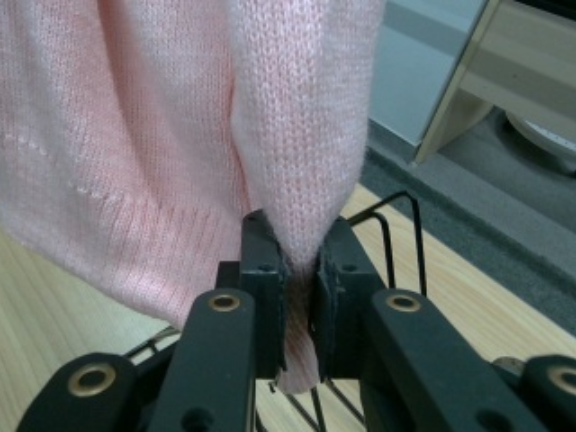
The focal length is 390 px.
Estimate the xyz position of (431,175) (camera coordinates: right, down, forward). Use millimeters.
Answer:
(519, -148, 1467)

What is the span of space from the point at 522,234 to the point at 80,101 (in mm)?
1446

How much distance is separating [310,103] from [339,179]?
0.060 ft

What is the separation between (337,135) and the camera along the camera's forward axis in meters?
0.084

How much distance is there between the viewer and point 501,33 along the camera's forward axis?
1135 millimetres

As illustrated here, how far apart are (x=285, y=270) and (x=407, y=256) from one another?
0.349 m

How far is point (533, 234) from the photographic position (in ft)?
4.318

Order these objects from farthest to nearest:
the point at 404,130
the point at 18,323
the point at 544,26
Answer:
the point at 404,130 > the point at 544,26 > the point at 18,323

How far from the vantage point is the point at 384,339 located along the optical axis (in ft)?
0.215

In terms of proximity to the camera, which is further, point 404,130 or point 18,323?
point 404,130

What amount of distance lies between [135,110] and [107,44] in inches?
0.92

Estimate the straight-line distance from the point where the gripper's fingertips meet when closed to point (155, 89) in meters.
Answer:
0.067

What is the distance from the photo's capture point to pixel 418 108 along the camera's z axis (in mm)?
1385

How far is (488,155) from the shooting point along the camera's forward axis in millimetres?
1597

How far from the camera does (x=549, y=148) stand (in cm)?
155.7

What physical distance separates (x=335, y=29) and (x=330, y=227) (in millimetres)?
44

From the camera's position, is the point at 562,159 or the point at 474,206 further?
the point at 562,159

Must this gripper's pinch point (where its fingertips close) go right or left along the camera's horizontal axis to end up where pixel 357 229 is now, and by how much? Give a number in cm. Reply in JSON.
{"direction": "right", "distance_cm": 7.4}

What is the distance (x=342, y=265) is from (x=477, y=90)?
1363 mm

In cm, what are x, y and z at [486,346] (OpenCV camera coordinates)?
(17.4, 11.5, 35.7)

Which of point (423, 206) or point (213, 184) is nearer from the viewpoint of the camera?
point (213, 184)

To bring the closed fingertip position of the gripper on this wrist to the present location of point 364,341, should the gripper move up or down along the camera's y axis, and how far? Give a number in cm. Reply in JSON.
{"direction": "down", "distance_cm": 1.8}

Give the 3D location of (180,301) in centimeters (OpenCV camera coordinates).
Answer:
(-4.4, 3.5, 15.7)

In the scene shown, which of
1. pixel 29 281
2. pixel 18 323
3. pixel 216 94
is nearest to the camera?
pixel 216 94

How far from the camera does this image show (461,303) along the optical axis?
384mm

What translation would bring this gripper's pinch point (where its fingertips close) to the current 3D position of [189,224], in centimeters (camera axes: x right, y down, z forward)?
(-3.8, -0.3, 3.7)

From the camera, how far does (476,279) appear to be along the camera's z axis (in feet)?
1.330
